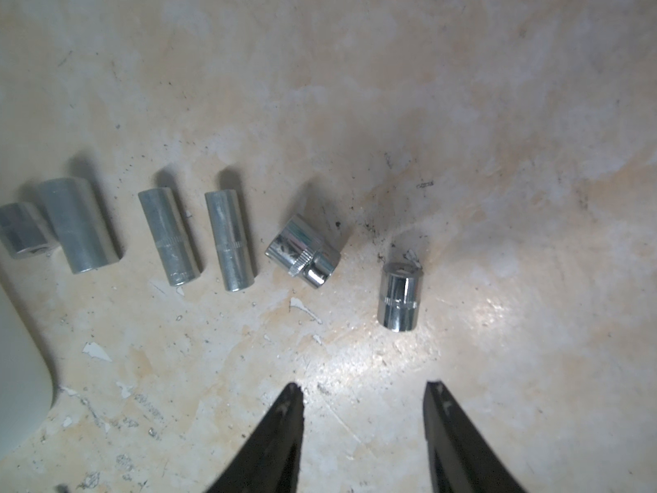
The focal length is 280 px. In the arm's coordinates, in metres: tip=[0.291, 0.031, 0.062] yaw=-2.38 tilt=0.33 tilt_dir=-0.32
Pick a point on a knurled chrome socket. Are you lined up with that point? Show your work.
Knurled chrome socket: pixel (301, 250)
Going straight down, the gripper lands at: (371, 323)
Offset right in the image ~ -0.030 m
Offset up in the image ~ 0.041 m
Image right, in the arm's axes = (cos(yaw), sin(yaw)) = (cos(-2.38), sin(-2.38)) = (-0.724, -0.690)
Image up, in the arm's axes = (-sin(yaw), cos(yaw)) = (0.690, -0.724)
Move = offset right * image right + offset up * image up = -0.030 * (-0.724, -0.690) + 0.041 * (0.690, -0.724) = (0.050, -0.009) m
Goal = tip + move = (0.291, 0.031) + (0.050, -0.009) = (0.341, 0.022) m
Distance to move = sqrt(0.050**2 + (-0.009)**2) = 0.051 m
Lined up (within 0.02 m)? 0.051 >= 0.02, so no
